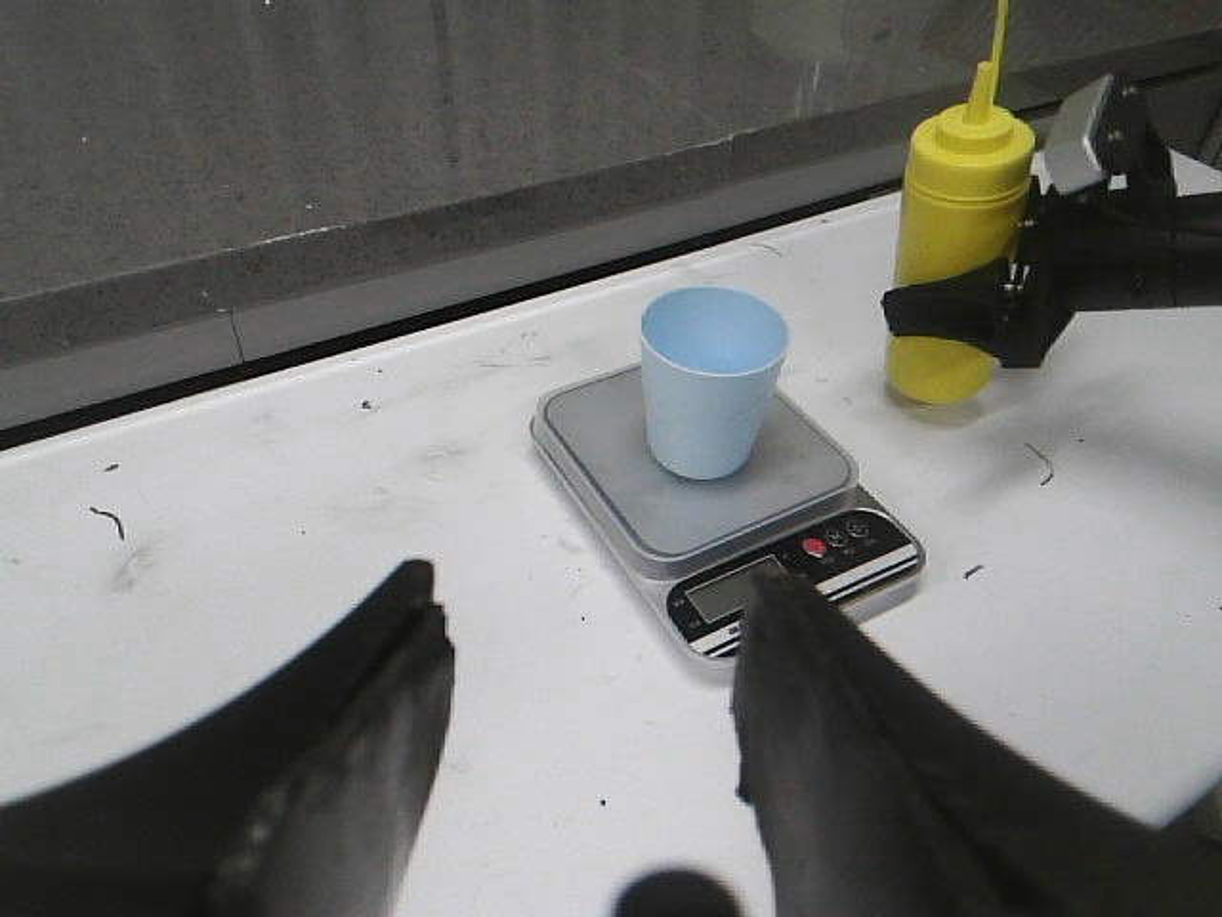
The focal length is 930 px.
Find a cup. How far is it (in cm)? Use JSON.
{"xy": [715, 342], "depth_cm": 50.6}
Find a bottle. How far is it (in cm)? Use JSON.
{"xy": [969, 153], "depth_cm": 46.9}
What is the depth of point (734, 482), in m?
0.502
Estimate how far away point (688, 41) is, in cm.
85.3
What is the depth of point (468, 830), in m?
0.393
